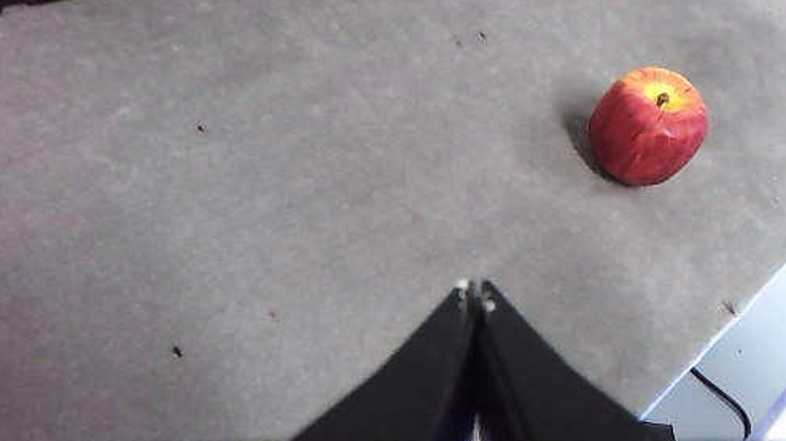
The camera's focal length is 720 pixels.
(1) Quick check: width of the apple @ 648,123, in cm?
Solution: I'd estimate 6.6 cm.
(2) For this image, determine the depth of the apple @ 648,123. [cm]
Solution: 43.3 cm from the camera.
